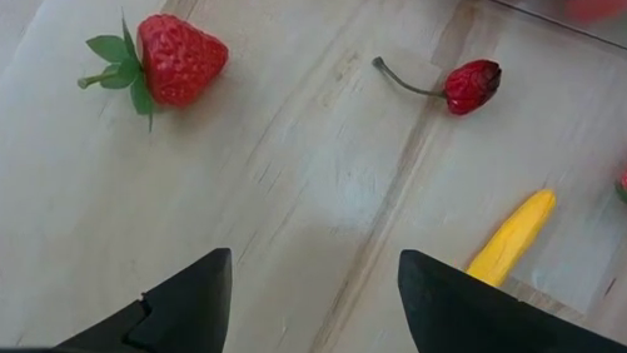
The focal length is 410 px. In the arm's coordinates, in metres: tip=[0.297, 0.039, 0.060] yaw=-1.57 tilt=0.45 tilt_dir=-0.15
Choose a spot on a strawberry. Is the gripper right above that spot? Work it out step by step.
Strawberry: pixel (183, 54)
Going straight down, the gripper lands at: (295, 255)
Offset right in the picture ≈ -0.042 m
Offset up in the picture ≈ 0.070 m
Picture right, in the arm's axes = (cos(yaw), sin(yaw)) = (cos(-1.57), sin(-1.57)) = (0.001, -1.000)
Picture up, in the arm's axes = (-sin(yaw), cos(yaw)) = (1.000, 0.001)
Move = offset right × picture right + offset up × picture up = -0.042 × (0.001, -1.000) + 0.070 × (1.000, 0.001) = (0.070, 0.042) m
Goal = tip + move = (0.297, 0.039) + (0.070, 0.042) = (0.367, 0.081) m
Length of the move = √(0.070² + 0.042²) = 0.082 m
Lined up (within 0.02 m)? 0.082 ≥ 0.02, so no
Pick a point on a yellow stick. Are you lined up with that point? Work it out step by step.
Yellow stick: pixel (492, 266)
Going straight down, the gripper lands at: (295, 255)
Offset right in the picture ≈ 0.079 m
Offset up in the picture ≈ -0.005 m
Picture right, in the arm's axes = (cos(yaw), sin(yaw)) = (cos(-1.57), sin(-1.57)) = (0.001, -1.000)
Picture up, in the arm's axes = (-sin(yaw), cos(yaw)) = (1.000, 0.001)
Move = offset right × picture right + offset up × picture up = 0.079 × (0.001, -1.000) + (-0.005) × (1.000, 0.001) = (-0.005, -0.079) m
Goal = tip + move = (0.297, 0.039) + (-0.005, -0.079) = (0.292, -0.040) m
Length of the move = √((-0.005)² + (-0.079)²) = 0.079 m
Lined up (within 0.02 m)? 0.079 ≥ 0.02, so no
